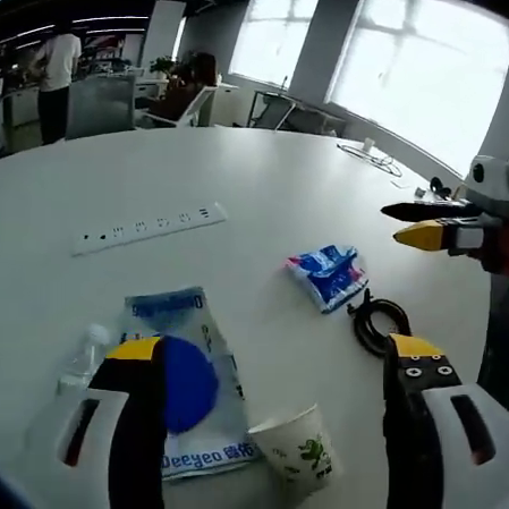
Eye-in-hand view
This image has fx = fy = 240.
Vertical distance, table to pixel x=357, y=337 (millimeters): 0
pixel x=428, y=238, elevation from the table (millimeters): 190
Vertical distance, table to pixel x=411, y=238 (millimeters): 181
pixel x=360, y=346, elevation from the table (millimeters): 0
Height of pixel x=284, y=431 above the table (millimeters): 62
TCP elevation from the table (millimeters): 156
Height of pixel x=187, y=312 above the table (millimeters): 20
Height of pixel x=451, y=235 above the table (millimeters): 203
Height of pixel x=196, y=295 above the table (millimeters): 29
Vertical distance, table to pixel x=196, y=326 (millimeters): 15
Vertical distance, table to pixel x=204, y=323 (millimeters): 17
